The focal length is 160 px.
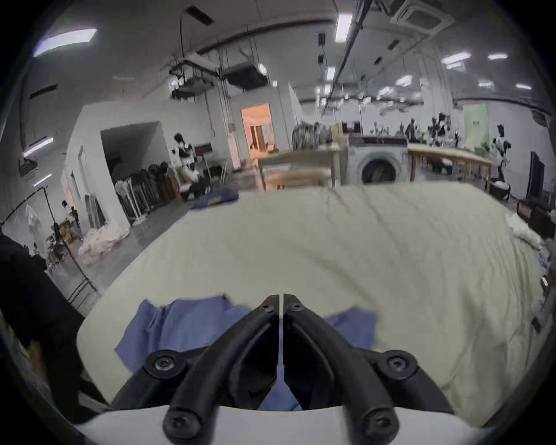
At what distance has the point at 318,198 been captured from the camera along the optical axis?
2.501ft

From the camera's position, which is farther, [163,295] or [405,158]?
[405,158]

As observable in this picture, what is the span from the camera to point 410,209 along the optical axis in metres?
0.52

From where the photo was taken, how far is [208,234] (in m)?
0.59

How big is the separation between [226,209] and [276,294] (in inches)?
22.33

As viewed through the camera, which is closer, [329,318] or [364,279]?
[329,318]

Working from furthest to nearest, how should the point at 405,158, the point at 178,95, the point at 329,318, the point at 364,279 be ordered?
1. the point at 178,95
2. the point at 405,158
3. the point at 364,279
4. the point at 329,318

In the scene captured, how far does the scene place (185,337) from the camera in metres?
0.24

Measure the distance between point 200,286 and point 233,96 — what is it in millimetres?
7096

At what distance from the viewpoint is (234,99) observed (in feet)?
16.83

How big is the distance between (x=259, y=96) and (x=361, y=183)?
5.88 meters

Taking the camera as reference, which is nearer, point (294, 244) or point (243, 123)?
point (294, 244)

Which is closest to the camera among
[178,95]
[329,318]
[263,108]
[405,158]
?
[329,318]

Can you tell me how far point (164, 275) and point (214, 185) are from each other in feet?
14.68

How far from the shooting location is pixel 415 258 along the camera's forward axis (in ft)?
1.07

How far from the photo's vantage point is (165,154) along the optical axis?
3747 mm

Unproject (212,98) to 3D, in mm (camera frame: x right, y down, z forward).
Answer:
(-2378, -4511, 4552)

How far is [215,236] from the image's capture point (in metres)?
0.57

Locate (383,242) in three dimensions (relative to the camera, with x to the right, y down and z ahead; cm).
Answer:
(30.2, 5.5, 40.8)

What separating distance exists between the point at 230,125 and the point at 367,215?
21.089 ft

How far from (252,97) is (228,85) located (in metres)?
1.19

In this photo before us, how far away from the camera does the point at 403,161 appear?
113.8 centimetres

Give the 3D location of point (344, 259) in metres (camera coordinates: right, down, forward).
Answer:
(0.165, 0.090, 0.385)
